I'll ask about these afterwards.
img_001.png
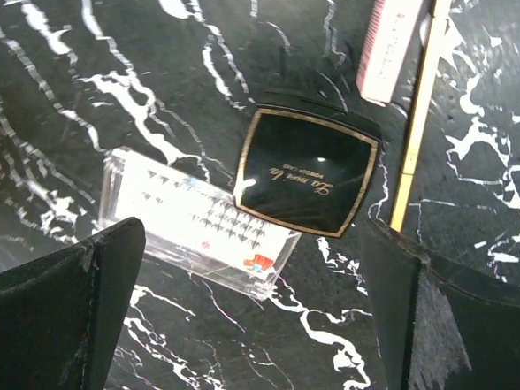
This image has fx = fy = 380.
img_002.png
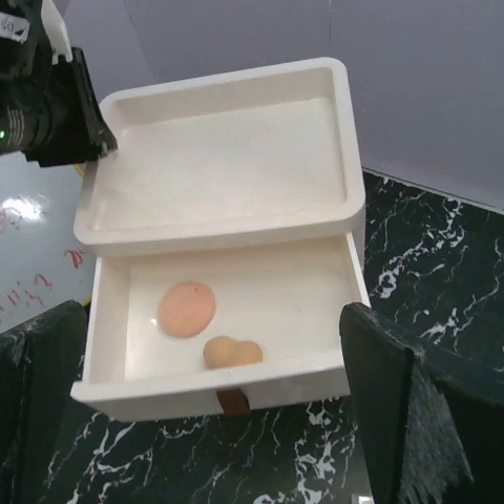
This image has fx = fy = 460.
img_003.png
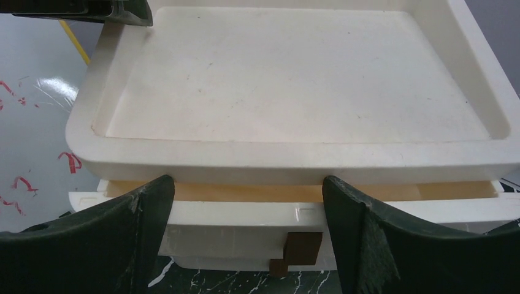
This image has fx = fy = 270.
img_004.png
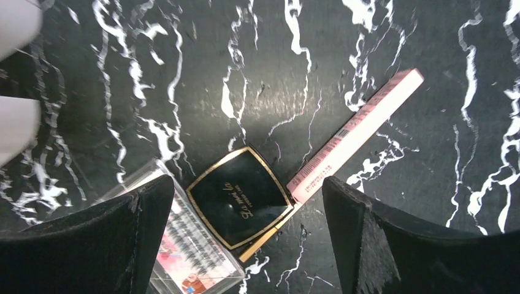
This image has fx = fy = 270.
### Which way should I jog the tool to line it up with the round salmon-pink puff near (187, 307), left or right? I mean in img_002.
To line up with the round salmon-pink puff near (187, 307), the gripper must shift left.

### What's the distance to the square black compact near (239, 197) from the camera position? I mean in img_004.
The camera is separated from the square black compact near (239, 197) by 198 mm.

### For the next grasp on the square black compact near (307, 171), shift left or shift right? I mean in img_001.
To reach the square black compact near (307, 171), the hand has to go right.

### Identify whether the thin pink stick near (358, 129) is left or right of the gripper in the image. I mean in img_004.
Relative to the end effector, the thin pink stick near (358, 129) falls on the right.

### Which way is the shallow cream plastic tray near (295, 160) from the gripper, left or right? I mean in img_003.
For alignment with the shallow cream plastic tray near (295, 160), the direction of travel is right.

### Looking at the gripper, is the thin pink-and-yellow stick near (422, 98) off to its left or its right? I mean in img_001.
To grasp the thin pink-and-yellow stick near (422, 98), the jaws have to slide right.

